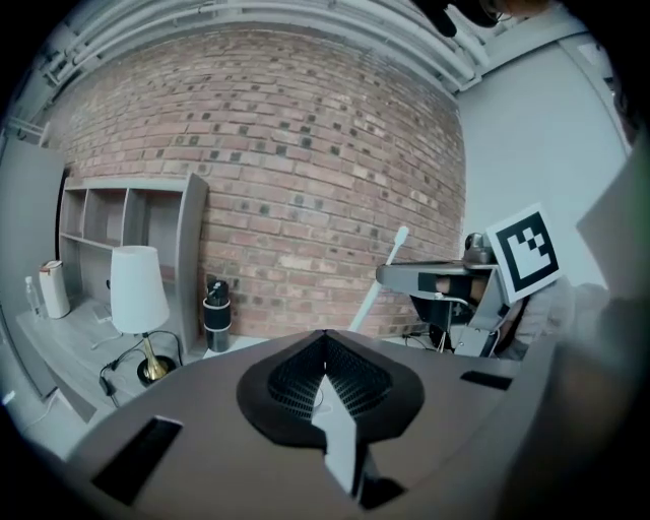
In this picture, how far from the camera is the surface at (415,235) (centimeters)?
~69.2cm
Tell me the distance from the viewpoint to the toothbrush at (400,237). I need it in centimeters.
~19.0cm
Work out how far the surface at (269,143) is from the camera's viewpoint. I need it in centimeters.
~46.9cm
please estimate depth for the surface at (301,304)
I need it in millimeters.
~596mm
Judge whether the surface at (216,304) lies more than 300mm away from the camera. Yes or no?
yes
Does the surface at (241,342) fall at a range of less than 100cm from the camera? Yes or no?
yes
